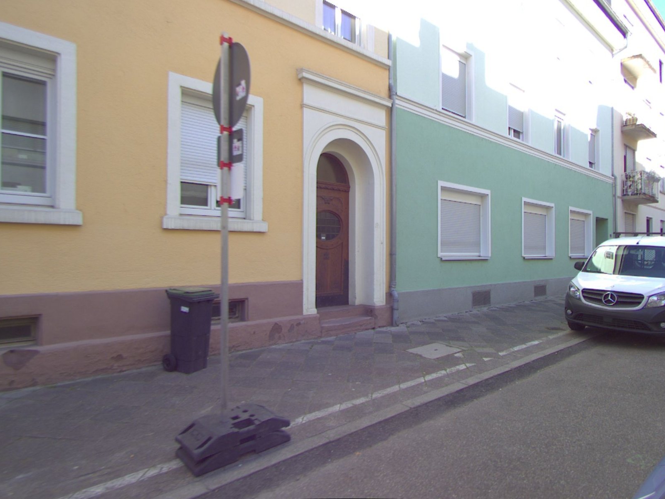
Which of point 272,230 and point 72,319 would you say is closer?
point 72,319

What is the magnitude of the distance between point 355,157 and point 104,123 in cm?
424

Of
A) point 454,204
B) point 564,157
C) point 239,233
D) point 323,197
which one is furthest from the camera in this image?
point 564,157

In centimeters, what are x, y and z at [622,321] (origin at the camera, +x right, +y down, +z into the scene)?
(481, 115, 662)

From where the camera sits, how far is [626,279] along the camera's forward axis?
6.65m

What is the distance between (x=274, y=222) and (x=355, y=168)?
2.26 m

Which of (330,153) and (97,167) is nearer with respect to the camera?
(97,167)

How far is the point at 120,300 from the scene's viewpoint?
194 inches

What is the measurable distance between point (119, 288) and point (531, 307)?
29.6 ft

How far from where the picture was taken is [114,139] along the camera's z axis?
16.2 feet

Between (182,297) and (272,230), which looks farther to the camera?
(272,230)

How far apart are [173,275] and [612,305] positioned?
671 centimetres

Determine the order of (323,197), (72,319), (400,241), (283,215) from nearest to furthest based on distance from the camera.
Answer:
(72,319) < (283,215) < (323,197) < (400,241)

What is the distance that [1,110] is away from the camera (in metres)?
4.48

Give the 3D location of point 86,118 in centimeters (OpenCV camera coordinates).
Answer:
(-277, -142, 478)

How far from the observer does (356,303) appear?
7.76 meters

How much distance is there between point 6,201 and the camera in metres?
4.49

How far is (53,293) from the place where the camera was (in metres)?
4.51

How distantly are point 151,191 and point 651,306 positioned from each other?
7446mm

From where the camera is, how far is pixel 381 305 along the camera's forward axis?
7.58m

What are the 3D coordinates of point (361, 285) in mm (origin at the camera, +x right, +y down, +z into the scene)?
(558, 654, 7847)

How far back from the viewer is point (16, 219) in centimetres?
434

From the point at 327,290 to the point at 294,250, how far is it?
4.50ft
